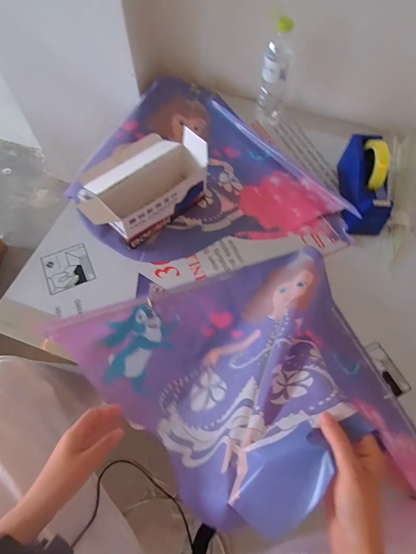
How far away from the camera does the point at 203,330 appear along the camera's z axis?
600 mm

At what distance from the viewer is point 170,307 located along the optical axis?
624mm

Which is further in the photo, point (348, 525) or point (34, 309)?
point (34, 309)

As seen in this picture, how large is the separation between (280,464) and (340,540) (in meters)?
0.078

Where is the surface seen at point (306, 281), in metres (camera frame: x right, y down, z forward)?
(0.174, 0.009, 0.580)

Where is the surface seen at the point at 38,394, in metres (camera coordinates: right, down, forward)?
(-0.296, 0.205, 0.570)

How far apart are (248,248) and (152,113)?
432 mm

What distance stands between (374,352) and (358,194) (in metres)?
0.315

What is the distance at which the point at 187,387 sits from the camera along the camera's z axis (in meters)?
0.551

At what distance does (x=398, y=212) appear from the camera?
2.378ft

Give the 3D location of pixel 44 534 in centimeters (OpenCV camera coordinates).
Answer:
(-18.7, 29.5, 37.3)

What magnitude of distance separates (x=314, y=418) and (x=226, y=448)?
0.121 metres

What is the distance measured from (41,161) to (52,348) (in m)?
1.077

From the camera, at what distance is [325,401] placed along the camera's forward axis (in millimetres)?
376

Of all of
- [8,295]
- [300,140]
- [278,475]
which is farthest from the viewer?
[300,140]

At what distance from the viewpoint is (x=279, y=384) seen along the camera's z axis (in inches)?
17.98

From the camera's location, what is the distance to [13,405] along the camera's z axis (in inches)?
22.16

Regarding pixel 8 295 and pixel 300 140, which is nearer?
pixel 8 295

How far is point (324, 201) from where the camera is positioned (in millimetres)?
725

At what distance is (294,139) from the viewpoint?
0.819 metres

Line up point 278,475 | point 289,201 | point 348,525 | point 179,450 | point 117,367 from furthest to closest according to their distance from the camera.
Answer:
point 289,201
point 117,367
point 179,450
point 278,475
point 348,525

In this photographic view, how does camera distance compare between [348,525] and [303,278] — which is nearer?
[348,525]

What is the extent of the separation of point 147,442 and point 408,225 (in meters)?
0.856
